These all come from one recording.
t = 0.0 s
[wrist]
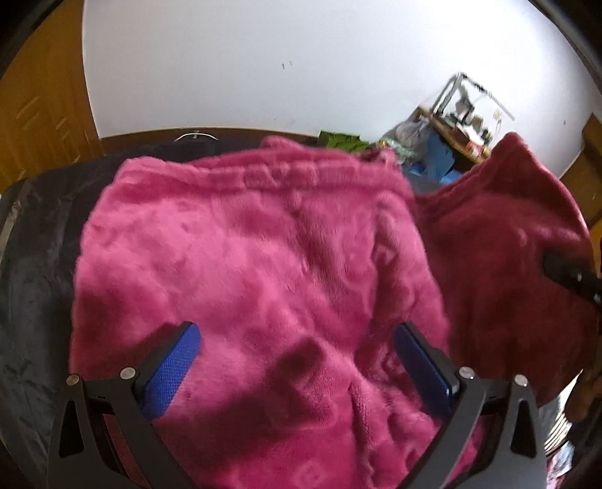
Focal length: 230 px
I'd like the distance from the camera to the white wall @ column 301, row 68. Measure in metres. about 0.974 meters
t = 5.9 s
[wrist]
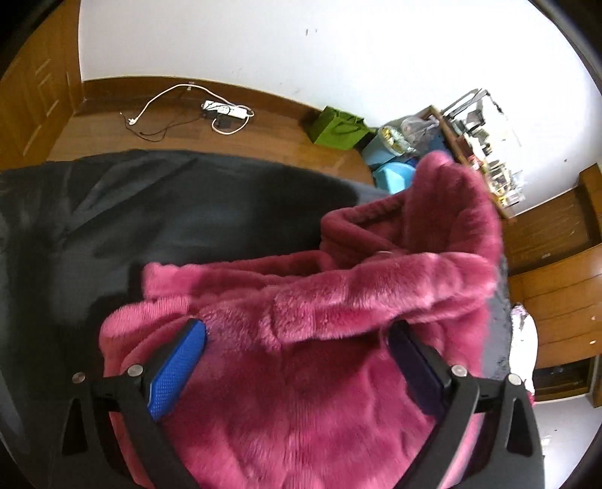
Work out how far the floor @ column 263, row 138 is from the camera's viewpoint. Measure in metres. about 1.152 meters
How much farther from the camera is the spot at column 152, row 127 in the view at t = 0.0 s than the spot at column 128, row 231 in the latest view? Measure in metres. 0.996 meters
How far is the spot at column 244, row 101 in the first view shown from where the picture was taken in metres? about 1.128 meters
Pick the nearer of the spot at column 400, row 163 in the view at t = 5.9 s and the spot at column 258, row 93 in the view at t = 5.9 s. the spot at column 258, row 93 in the view at t = 5.9 s
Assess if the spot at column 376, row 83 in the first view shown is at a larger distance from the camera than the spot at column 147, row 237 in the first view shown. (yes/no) yes
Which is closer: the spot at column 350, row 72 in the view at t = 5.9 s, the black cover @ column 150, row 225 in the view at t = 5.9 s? the black cover @ column 150, row 225 in the view at t = 5.9 s
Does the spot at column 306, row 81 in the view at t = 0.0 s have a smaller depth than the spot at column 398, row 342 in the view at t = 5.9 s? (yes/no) no
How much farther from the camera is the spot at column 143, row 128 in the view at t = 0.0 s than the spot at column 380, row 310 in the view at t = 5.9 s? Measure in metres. 1.003 meters
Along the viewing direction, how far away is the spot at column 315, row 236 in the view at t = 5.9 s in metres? about 0.189 meters
